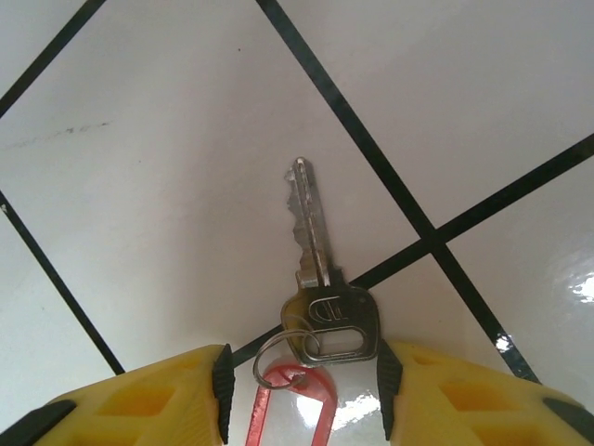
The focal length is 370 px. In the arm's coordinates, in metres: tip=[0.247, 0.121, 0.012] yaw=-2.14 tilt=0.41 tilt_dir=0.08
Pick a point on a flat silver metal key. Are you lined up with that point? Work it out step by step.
Flat silver metal key: at (313, 251)
Where the gripper would land: (308, 354)
Error right in the image ≈ 0.002 m
Error up in the image ≈ 0.028 m
Image right, in the arm's axes = (cos(yaw), sin(yaw)) = (cos(-2.14), sin(-2.14)) = (-0.539, -0.842)
Image up, in the arm's axes = (-sin(yaw), cos(yaw)) = (0.842, -0.539)
Move = error right × image right + error up × image up = 0.002 × (-0.539, -0.842) + 0.028 × (0.842, -0.539) = (0.022, -0.017) m
New position = tip + move = (0.247, 0.121) + (0.022, -0.017) = (0.269, 0.104) m
Distance to move = √(0.022² + (-0.017)²) = 0.028 m
Lined up (within 0.02 m)? 0.028 ≥ 0.02, so no
